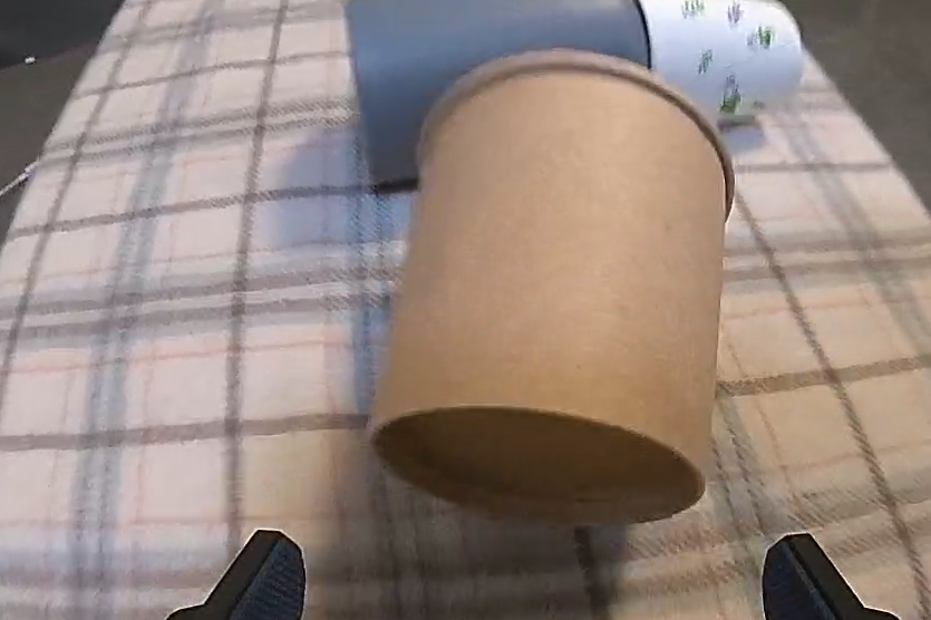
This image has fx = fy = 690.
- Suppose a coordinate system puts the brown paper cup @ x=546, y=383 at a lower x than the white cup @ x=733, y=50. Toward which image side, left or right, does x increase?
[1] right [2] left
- 1
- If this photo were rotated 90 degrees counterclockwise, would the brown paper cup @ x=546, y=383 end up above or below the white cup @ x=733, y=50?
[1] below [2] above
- 1
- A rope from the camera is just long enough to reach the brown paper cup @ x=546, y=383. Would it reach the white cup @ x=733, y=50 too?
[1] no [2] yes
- 1
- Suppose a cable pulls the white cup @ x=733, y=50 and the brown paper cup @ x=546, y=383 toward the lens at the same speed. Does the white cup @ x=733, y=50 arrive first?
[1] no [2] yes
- 1
